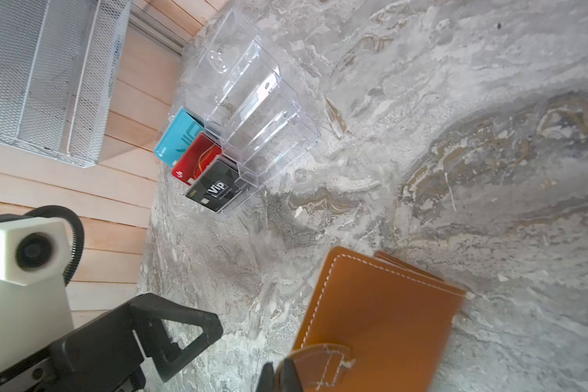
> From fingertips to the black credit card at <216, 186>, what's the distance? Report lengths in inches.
Approximately 11 in.
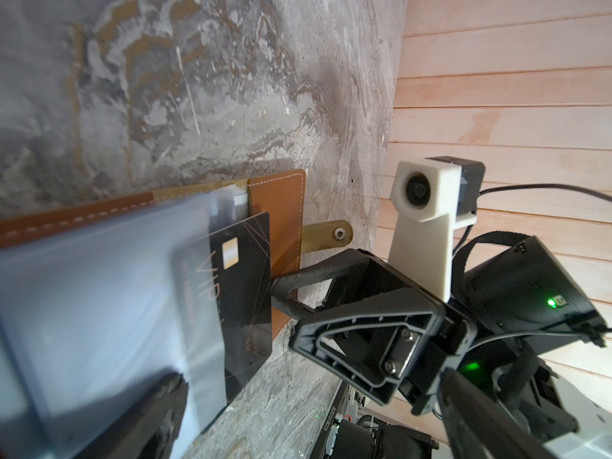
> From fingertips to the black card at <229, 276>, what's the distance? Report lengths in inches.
Approximately 2 in.
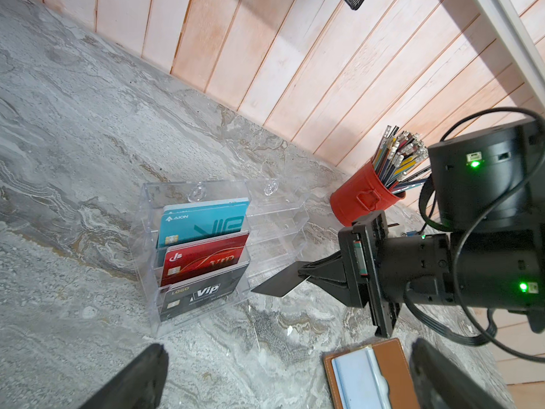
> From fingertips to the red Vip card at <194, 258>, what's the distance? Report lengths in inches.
Approximately 7 in.
